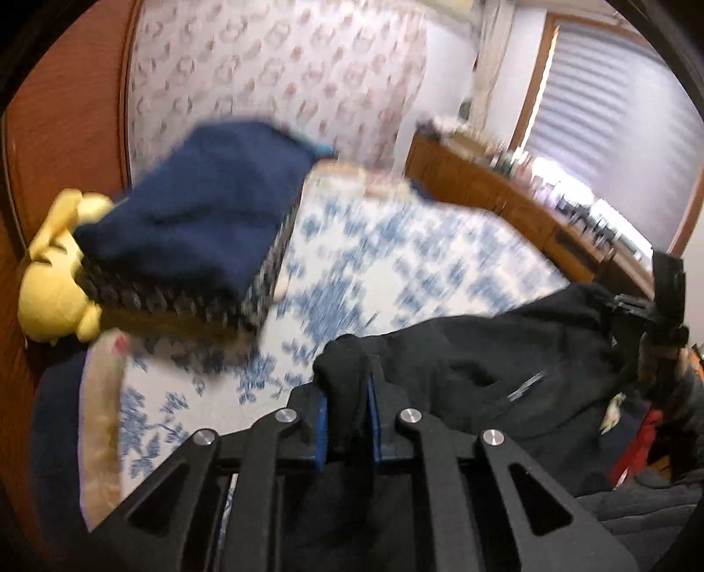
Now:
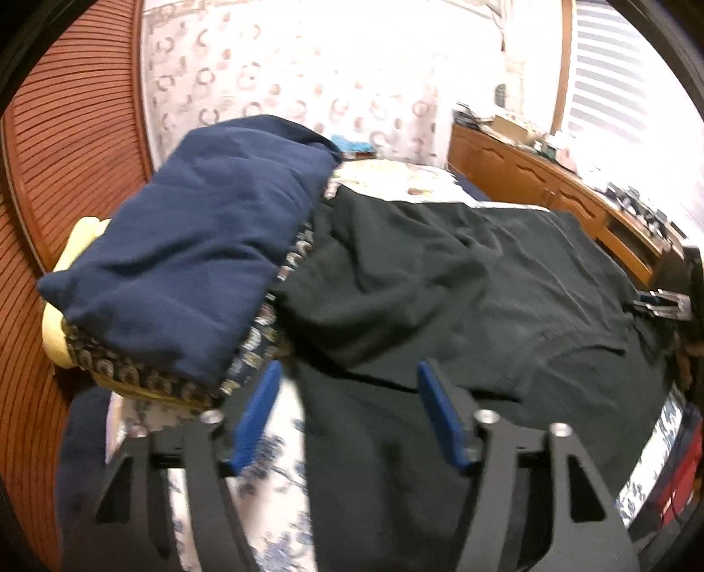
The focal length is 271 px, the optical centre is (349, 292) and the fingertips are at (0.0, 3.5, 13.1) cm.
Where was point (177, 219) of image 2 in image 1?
[199, 188]
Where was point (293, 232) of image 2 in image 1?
[285, 211]
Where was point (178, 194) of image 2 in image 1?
[194, 171]
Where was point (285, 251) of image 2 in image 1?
[279, 224]
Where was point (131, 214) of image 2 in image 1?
[156, 180]
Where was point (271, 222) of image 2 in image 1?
[273, 200]
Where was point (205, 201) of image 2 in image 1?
[220, 178]
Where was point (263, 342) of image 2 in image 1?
[265, 282]
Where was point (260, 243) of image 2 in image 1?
[266, 213]
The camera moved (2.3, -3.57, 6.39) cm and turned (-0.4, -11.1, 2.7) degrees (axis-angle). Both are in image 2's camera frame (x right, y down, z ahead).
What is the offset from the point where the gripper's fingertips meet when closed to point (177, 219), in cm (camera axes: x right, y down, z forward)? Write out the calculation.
Match in image 1: (199, 188)
Lens distortion: large, but it mostly cancels out here
Without the rotation = (199, 188) rotated by (0.4, 11.1, -2.7) degrees = (257, 200)
Shift in x = 257 - 177 = 80 px
Pixels from centre = 257 - 349 = -92 px
Depth = (focal length * move right - pixels from centre * move ahead) / shift = (271 * 2.3 - (-92) * 6.39) / 80 = (623.3 - (-587.88)) / 80 = 1211.18 / 80 = 15.1 cm
Right of the camera: about -11.5 cm
Down from the camera: about -4.9 cm
Offset = (right, down, depth) - fingertips = (-11.5, -4.9, 15.1) - (0.0, 3.5, 13.1) = (-11.5, -8.4, 2.0) cm
Between the fingers? no
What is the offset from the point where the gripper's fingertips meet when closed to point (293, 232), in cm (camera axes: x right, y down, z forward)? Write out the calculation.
Match in image 1: (285, 211)
Lens distortion: small
Without the rotation = (285, 211) rotated by (0.4, 11.1, -2.7) degrees = (335, 213)
Shift in x = 335 - 293 = 42 px
Pixels from centre = 335 - 349 = -14 px
Depth = (focal length * move right - pixels from centre * move ahead) / shift = (271 * 2.3 - (-14) * 6.39) / 42 = (623.3 - (-89.46)) / 42 = 712.76 / 42 = 17.0 cm
Right of the camera: about -3.6 cm
Down from the camera: about -3.9 cm
Offset = (right, down, depth) - fingertips = (-3.6, -3.9, 17.0) - (0.0, 3.5, 13.1) = (-3.6, -7.4, 3.9) cm
Between the fingers? no
